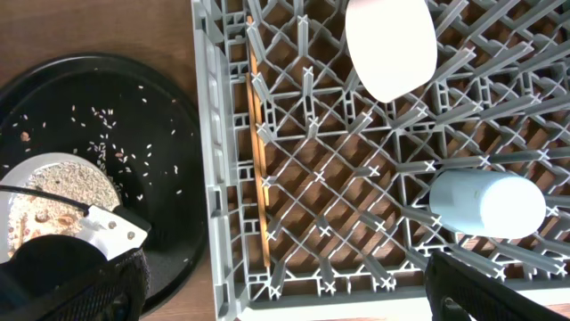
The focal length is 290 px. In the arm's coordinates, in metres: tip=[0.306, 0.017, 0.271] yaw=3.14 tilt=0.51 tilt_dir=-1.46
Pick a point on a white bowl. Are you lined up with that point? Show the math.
White bowl: at (390, 45)
Spot straight below the gripper: (296, 204)
Offset right in the picture ≈ 0.090 m
Offset up in the picture ≈ 0.157 m
Picture right, in the arm's axes = (cos(yaw), sin(yaw)) = (cos(3.14), sin(3.14)) = (-1.000, 0.002)
Picture up, in the arm's axes = (-sin(yaw), cos(yaw)) = (-0.002, -1.000)
Move = offset right · picture right + offset up · picture up = 0.090 · (-1.000, 0.002) + 0.157 · (-0.002, -1.000) = (-0.090, -0.157) m
Target = tip + move = (0.306, 0.017) + (-0.090, -0.157) = (0.216, -0.140) m
Length of the move = √((-0.090)² + (-0.157)²) = 0.181 m
Lined up (within 0.02 m)? 0.181 ≥ 0.02, so no
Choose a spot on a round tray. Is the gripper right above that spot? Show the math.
Round tray: at (125, 134)
Spot straight below the gripper: (296, 204)
Offset right in the picture ≈ -0.235 m
Offset up in the picture ≈ 0.092 m
Picture right, in the arm's axes = (cos(yaw), sin(yaw)) = (cos(3.14), sin(3.14)) = (-1.000, 0.002)
Picture up, in the arm's axes = (-sin(yaw), cos(yaw)) = (-0.002, -1.000)
Move = offset right · picture right + offset up · picture up = -0.235 · (-1.000, 0.002) + 0.092 · (-0.002, -1.000) = (0.235, -0.092) m
Target = tip + move = (0.306, 0.017) + (0.235, -0.092) = (0.541, -0.075) m
Length of the move = √(0.235² + (-0.092)²) = 0.252 m
Lined up (within 0.02 m)? 0.252 ≥ 0.02, so no
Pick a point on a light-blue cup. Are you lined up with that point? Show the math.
Light-blue cup: at (486, 204)
Spot straight below the gripper: (296, 204)
Offset right in the picture ≈ 0.174 m
Offset up in the picture ≈ 0.008 m
Picture right, in the arm's axes = (cos(yaw), sin(yaw)) = (cos(3.14), sin(3.14)) = (-1.000, 0.002)
Picture up, in the arm's axes = (-sin(yaw), cos(yaw)) = (-0.002, -1.000)
Move = offset right · picture right + offset up · picture up = 0.174 · (-1.000, 0.002) + 0.008 · (-0.002, -1.000) = (-0.174, -0.008) m
Target = tip + move = (0.306, 0.017) + (-0.174, -0.008) = (0.132, 0.009) m
Length of the move = √((-0.174)² + (-0.008)²) = 0.174 m
Lined up (within 0.02 m)? 0.174 ≥ 0.02, so no
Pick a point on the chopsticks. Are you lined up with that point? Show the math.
Chopsticks: at (259, 160)
Spot straight below the gripper: (296, 204)
Offset right in the picture ≈ -0.047 m
Offset up in the picture ≈ 0.055 m
Picture right, in the arm's axes = (cos(yaw), sin(yaw)) = (cos(3.14), sin(3.14)) = (-1.000, 0.002)
Picture up, in the arm's axes = (-sin(yaw), cos(yaw)) = (-0.002, -1.000)
Move = offset right · picture right + offset up · picture up = -0.047 · (-1.000, 0.002) + 0.055 · (-0.002, -1.000) = (0.047, -0.055) m
Target = tip + move = (0.306, 0.017) + (0.047, -0.055) = (0.353, -0.038) m
Length of the move = √(0.047² + (-0.055)²) = 0.072 m
Lined up (within 0.02 m)? 0.072 ≥ 0.02, so no
